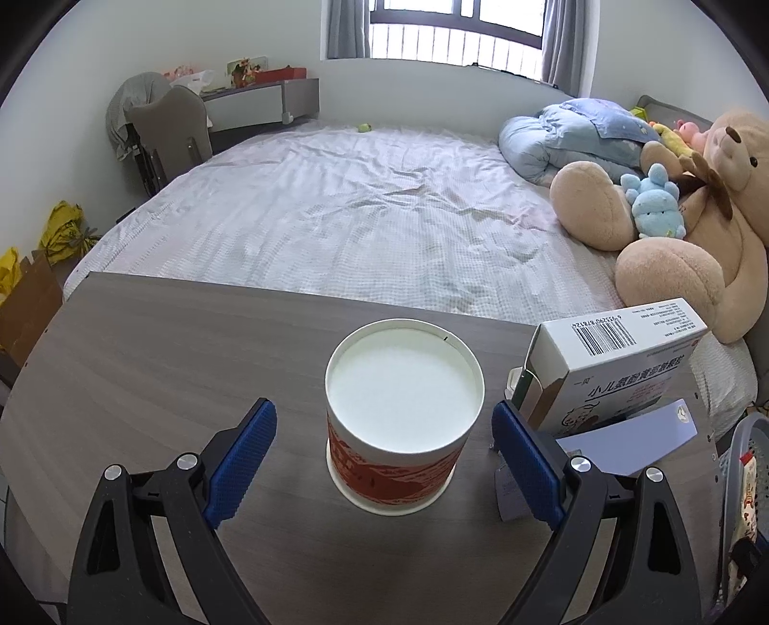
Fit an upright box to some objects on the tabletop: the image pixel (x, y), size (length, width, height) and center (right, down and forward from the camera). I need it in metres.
- red and white paper cup: [405, 397]; [0.065, 0.055, 0.074]; [0.005, 0.054, 0.121] m

